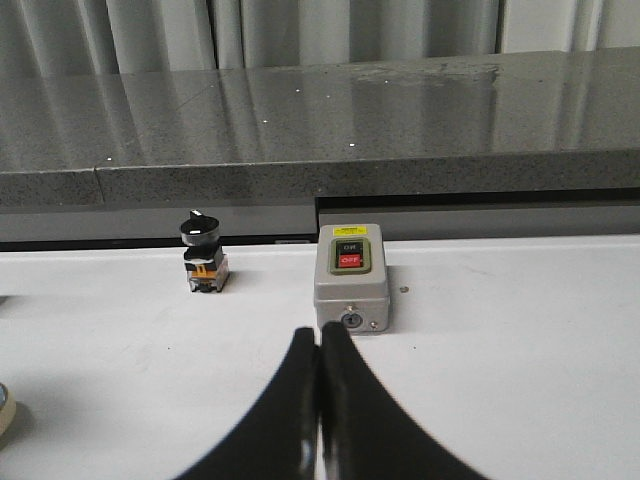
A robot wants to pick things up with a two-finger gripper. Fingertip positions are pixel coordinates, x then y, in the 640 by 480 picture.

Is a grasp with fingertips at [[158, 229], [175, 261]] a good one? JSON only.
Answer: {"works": false, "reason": "slips"}

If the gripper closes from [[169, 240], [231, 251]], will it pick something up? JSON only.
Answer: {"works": true}

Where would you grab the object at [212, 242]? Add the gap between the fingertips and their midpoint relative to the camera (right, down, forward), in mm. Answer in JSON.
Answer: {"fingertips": [[177, 261], [225, 228]], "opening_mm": 67, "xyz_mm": [-105, 14, 455]}

